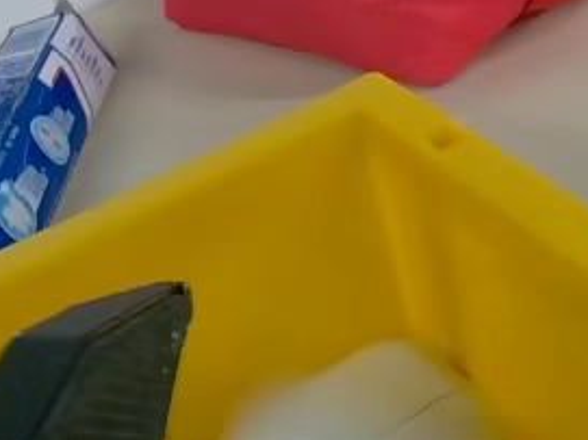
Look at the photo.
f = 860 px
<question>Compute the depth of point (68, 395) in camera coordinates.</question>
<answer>That's 2.8 inches.</answer>
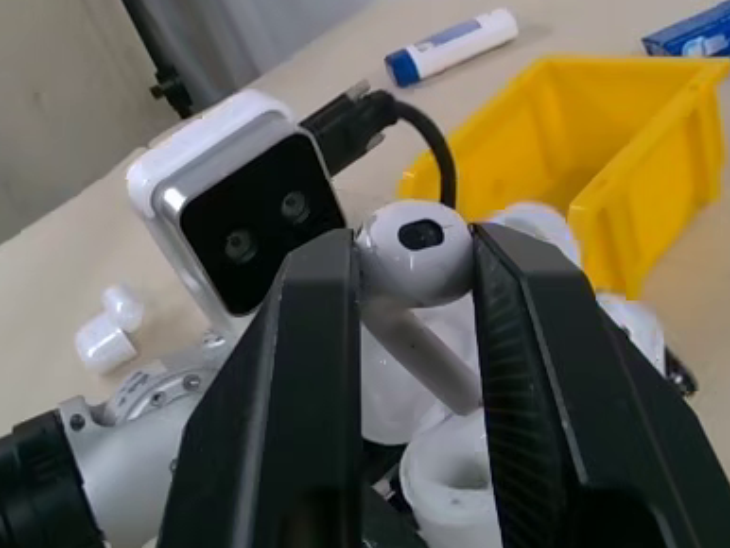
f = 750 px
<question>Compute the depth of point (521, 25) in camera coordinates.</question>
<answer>That's 28.1 inches.</answer>
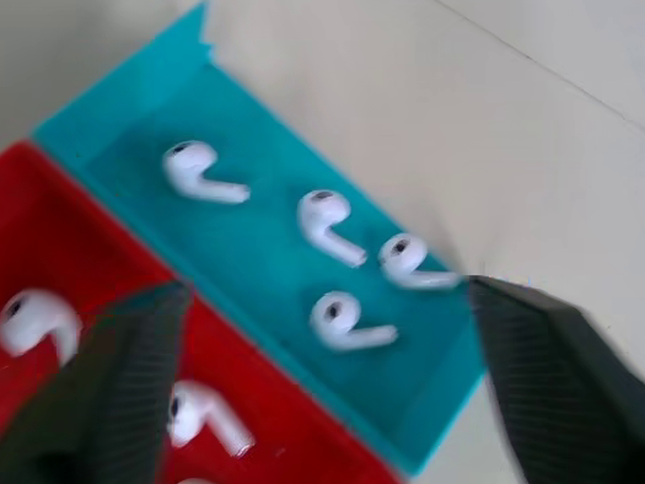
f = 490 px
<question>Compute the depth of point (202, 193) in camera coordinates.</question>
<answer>That's 6.9 inches.</answer>
